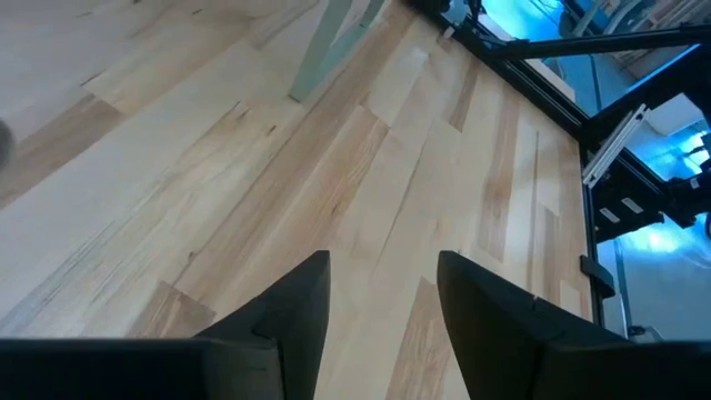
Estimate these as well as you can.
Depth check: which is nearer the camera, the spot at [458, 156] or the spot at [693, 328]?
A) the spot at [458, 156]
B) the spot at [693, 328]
A)
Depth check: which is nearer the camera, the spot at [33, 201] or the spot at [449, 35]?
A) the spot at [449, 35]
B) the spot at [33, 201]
B)
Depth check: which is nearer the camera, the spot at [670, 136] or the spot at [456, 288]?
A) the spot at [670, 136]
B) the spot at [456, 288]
B)
